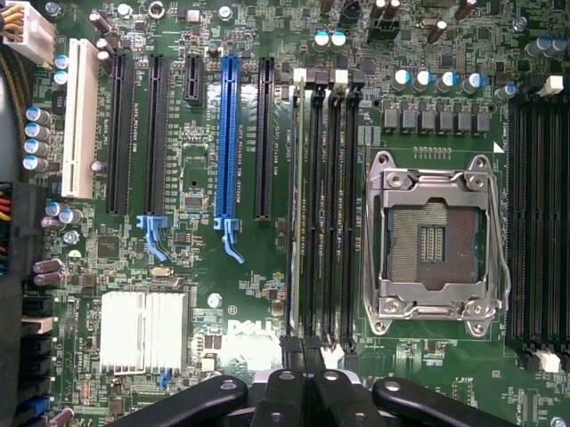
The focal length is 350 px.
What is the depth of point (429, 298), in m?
0.195
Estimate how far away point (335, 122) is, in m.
0.202
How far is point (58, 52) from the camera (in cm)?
20.4
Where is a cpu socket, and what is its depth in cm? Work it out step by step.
Location: (433, 243)
Endpoints: (435, 319), (438, 171)
Span in pixels = √((438 − 435)² + (319 − 171)²) = 148 px
True span ≈ 8.4 cm
Distance from the camera = focal length × true span / span in pixels = 350 × 8.4 / 148 = 19.9 cm
